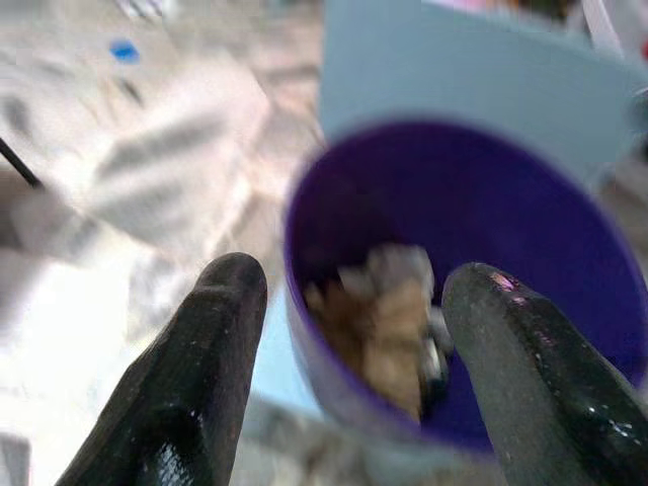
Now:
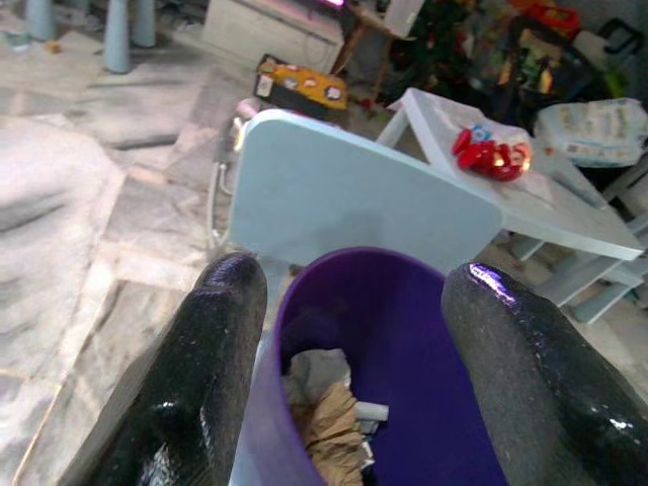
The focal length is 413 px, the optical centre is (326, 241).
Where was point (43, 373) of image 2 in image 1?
[189, 259]
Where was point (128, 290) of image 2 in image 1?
[261, 202]
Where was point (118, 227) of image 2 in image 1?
[262, 149]
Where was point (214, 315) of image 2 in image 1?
on the gripper
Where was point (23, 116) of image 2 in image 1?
[199, 56]
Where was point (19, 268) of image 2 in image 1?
[182, 178]
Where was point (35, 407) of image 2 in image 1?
[182, 285]
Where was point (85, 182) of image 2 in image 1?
[239, 110]
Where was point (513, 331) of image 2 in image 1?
on the gripper
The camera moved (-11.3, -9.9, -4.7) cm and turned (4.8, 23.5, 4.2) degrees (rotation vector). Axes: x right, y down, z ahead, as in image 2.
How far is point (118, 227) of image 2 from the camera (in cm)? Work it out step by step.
Match in image 1: (262, 149)
Lens distortion: small
Corrected for the turn = (262, 149) rotated by (-4.8, -23.5, -4.2) degrees = (61, 185)
Shift in x = 61 - 118 = -57 px
Pixels from centre = 61 - 326 = -265 px
Depth = (focal length * move right - pixels from centre * move ahead) / shift = (413 * (-11.3) - (-265) * (-4.7)) / (-57) = (-4666.9 - 1245.5) / (-57) = -5912.4 / (-57) = 103.7 cm
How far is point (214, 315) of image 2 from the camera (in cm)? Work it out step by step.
Match in image 1: it moves with the camera, so can't triangulate
Depth: about 6.9 cm
